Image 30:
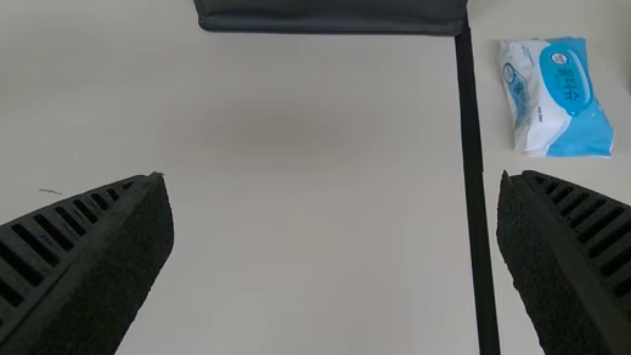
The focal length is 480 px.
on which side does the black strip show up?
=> right
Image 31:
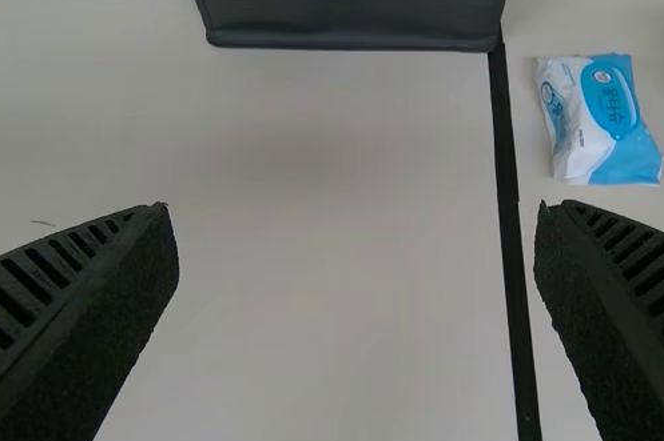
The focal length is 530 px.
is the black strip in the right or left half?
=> right
